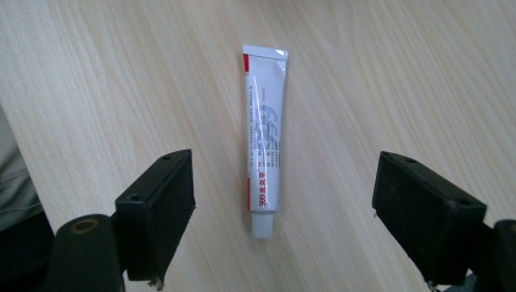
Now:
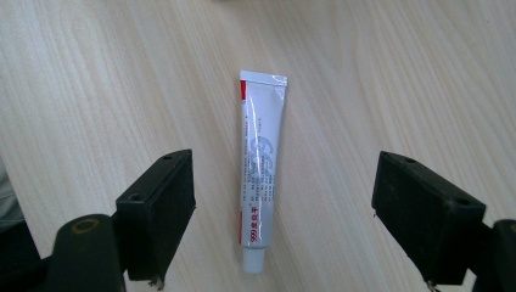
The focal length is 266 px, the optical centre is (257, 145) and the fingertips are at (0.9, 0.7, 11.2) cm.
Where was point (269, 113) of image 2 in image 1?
[272, 84]
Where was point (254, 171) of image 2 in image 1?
[260, 138]
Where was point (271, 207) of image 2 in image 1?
[278, 174]
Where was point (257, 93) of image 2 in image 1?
[259, 65]
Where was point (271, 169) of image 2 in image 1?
[277, 137]
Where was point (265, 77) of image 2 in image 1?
[267, 51]
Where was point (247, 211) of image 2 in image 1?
[255, 176]
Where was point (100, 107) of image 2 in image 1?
[108, 83]
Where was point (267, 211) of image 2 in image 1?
[274, 176]
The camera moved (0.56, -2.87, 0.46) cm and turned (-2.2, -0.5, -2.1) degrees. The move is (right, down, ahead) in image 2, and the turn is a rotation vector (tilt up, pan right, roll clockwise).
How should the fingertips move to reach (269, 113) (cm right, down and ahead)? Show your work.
Same point in image 1: (272, 84)
Lens distortion: small
Without the rotation = (272, 84) rotated by (2.2, 0.5, 2.1) degrees = (277, 74)
Parallax in y = 74 − 113 = -39 px
Pixels from centre = 74 − 145 = -71 px
Depth = (focal length × move down − pixels from centre × move ahead) ÷ parallax = (266 × (-2.87) − (-71) × 0.46) ÷ (-39) = (-763.42 − (-32.66)) ÷ (-39) = -730.76 ÷ (-39) = 18.7 cm
Right of the camera = (x − centre x) × depth ÷ focal length = (269 − 257) × 18.7 ÷ 266 = 0.8 cm
Down from the camera = (y − centre y) × depth ÷ focal length = (113 − 145) × 18.7 ÷ 266 = -2.2 cm
From the fingertips = (right, down, depth) − fingertips = (0.8, -2.2, 18.7) − (0.9, 0.7, 11.2) = (-0.1, -2.9, 7.5) cm
Between the fingers? no
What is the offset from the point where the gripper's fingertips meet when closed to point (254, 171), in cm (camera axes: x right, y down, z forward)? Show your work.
Same point in image 1: (260, 138)
Lens distortion: small
Without the rotation = (260, 138) rotated by (2.2, 0.5, 2.1) degrees = (263, 128)
Parallax in y = 128 − 171 = -43 px
Pixels from centre = 128 − 145 = -17 px
Depth = (focal length × move down − pixels from centre × move ahead) ÷ parallax = (266 × (-2.87) − (-17) × 0.46) ÷ (-43) = (-763.42 − (-7.82)) ÷ (-43) = -755.6 ÷ (-43) = 17.6 cm
Right of the camera = (x − centre x) × depth ÷ focal length = (254 − 257) × 17.6 ÷ 266 = -0.2 cm
Down from the camera = (y − centre y) × depth ÷ focal length = (171 − 145) × 17.6 ÷ 266 = 1.7 cm
From the fingertips = (right, down, depth) − fingertips = (-0.2, 1.7, 17.6) − (0.9, 0.7, 11.2) = (-1.1, 1.0, 6.4) cm
Between the fingers? no
